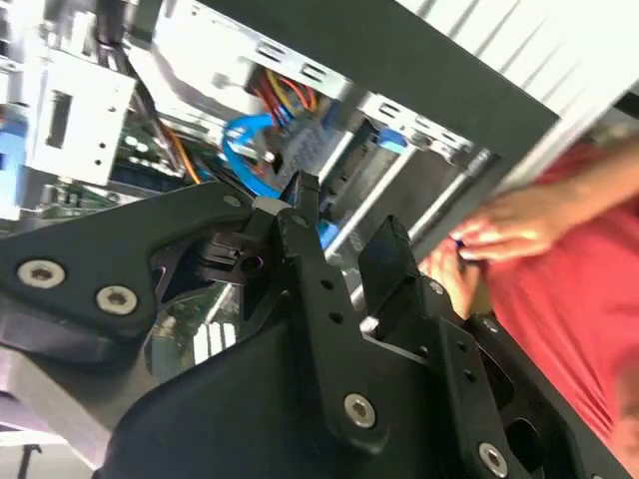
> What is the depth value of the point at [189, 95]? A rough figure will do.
Looks like 34 centimeters.
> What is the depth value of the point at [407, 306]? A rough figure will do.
Looks like 12 centimeters.
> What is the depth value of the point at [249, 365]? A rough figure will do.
Looks like 7 centimeters.
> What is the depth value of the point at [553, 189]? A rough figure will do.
Looks like 53 centimeters.
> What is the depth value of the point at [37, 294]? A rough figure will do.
Looks like 6 centimeters.
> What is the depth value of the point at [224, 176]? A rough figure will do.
Looks like 33 centimeters.
